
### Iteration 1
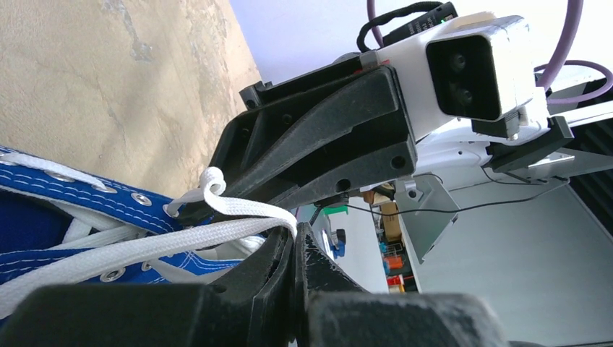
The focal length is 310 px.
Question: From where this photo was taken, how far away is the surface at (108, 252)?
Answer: approx. 0.106 m


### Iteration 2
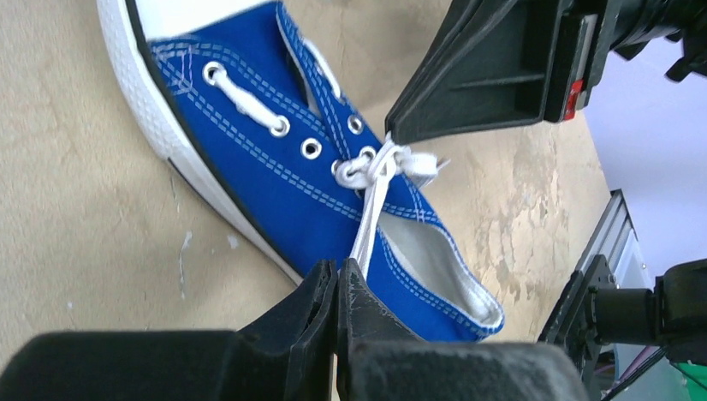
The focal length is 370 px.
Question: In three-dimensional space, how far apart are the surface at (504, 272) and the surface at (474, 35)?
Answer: approx. 0.246 m

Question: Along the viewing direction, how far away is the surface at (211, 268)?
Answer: approx. 0.174 m

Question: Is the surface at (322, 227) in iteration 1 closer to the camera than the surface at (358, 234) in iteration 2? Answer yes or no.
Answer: no

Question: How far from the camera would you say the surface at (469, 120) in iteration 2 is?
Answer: approx. 0.190 m

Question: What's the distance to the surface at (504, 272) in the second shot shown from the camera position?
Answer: approx. 0.346 m

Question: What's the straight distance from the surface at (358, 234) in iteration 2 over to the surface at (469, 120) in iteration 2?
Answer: approx. 0.084 m

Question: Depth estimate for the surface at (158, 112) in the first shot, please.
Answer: approx. 0.276 m

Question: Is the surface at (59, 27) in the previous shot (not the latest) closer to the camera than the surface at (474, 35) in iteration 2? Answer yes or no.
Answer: no

